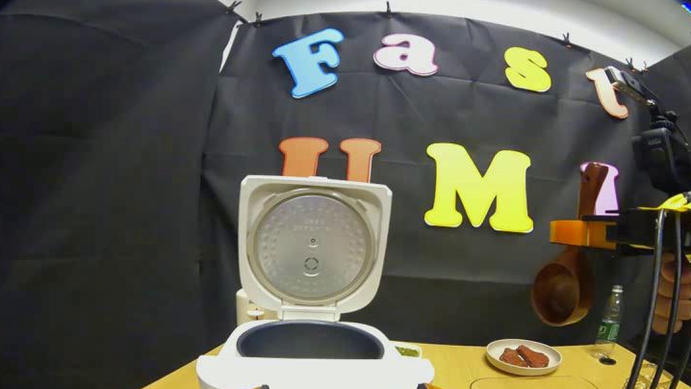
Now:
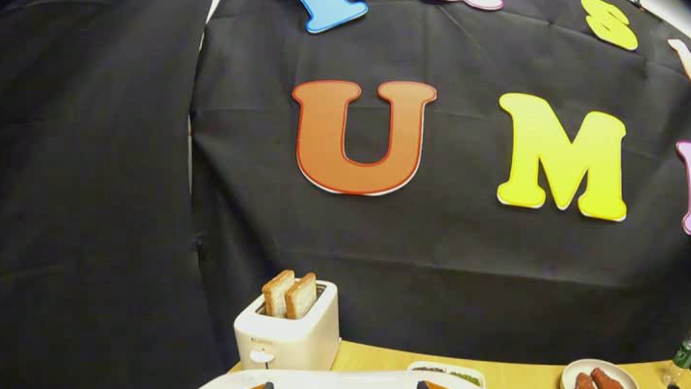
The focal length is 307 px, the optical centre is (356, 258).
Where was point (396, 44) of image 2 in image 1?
[355, 109]
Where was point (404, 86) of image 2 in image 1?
[359, 142]
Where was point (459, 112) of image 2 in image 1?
[397, 160]
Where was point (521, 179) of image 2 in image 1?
[442, 207]
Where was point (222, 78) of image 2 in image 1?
[227, 130]
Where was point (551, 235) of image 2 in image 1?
[472, 246]
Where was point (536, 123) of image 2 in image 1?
[454, 165]
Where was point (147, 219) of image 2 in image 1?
[164, 231]
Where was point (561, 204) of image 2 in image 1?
[475, 223]
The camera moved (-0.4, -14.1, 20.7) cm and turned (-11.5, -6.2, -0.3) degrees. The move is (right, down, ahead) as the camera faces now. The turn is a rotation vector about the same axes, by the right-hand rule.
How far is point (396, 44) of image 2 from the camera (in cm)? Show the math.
In image 1: (355, 109)
Lens distortion: too large to triangulate
Depth by eye ≈ 49.9 cm
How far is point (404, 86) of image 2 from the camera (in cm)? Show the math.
In image 1: (359, 142)
Lens distortion: too large to triangulate
Depth by eye ≈ 53.0 cm
